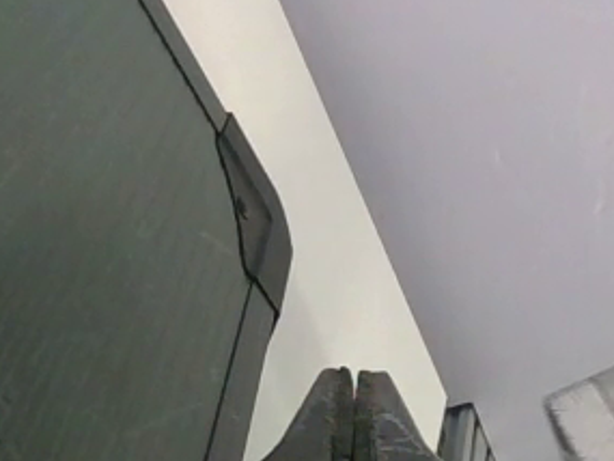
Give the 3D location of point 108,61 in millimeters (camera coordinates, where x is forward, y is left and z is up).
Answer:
(383, 79, 68)

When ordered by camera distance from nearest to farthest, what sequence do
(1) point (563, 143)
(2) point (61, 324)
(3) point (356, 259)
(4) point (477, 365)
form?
(2) point (61, 324), (3) point (356, 259), (1) point (563, 143), (4) point (477, 365)

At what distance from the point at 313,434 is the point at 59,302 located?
0.20m

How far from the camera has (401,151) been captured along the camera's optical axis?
75.2cm

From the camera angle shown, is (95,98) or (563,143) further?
(563,143)

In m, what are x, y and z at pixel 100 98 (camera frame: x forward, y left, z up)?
(0.365, 0.079, 0.051)

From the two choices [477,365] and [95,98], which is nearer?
[95,98]

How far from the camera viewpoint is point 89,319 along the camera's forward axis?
310mm

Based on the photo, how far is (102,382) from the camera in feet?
1.00

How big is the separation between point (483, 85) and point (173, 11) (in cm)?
32.6

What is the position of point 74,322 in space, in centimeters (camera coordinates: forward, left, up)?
(30.3, 7.5, -3.0)

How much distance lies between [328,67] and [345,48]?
0.02m

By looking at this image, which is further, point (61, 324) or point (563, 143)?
point (563, 143)

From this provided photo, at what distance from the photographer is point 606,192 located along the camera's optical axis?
723mm

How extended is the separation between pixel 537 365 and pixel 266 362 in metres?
0.42

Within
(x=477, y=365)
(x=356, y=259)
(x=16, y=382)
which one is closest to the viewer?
(x=16, y=382)

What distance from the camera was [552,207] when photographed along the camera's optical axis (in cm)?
73.8

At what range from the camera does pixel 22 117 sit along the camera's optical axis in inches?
12.37

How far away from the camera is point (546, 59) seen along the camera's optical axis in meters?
0.70

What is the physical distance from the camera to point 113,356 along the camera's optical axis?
1.035 ft

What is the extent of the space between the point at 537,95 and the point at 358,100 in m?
0.14

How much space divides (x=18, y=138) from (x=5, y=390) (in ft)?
0.29

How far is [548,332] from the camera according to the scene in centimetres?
77.2
